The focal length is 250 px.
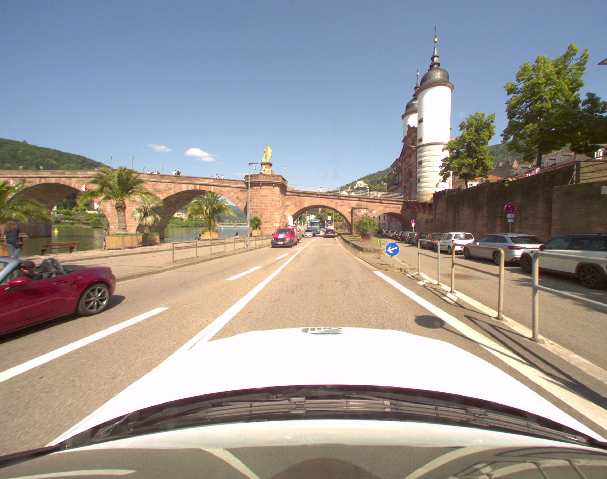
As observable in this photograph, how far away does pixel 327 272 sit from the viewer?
9.18 meters

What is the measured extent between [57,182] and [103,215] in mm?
10663

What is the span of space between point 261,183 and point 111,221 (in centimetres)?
2974

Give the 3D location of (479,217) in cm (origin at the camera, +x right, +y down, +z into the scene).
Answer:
(1341, -164, 1826)

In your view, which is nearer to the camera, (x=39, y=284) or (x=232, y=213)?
(x=39, y=284)

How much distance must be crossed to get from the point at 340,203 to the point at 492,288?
1454 inches

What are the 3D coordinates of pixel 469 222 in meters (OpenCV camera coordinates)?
(13.64, -1.40, 19.72)

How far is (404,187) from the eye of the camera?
47.0 m

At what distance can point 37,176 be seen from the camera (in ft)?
160

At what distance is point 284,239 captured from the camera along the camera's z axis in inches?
907

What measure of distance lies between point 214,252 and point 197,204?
1115 cm

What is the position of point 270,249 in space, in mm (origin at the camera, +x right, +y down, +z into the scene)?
(-2711, 831, 21082)

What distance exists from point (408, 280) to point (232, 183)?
41618 mm

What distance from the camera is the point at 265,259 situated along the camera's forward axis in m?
14.4

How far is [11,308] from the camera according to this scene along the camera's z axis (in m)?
3.87

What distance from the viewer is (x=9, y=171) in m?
49.1

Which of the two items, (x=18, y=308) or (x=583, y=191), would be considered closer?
(x=18, y=308)

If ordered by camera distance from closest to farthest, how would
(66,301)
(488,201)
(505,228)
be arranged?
(66,301), (505,228), (488,201)

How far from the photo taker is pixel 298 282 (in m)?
7.66

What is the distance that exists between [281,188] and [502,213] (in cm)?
3097

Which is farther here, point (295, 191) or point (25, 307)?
point (295, 191)

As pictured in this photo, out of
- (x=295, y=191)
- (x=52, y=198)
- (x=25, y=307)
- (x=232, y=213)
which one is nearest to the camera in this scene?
(x=25, y=307)

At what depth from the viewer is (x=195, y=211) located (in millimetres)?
27252
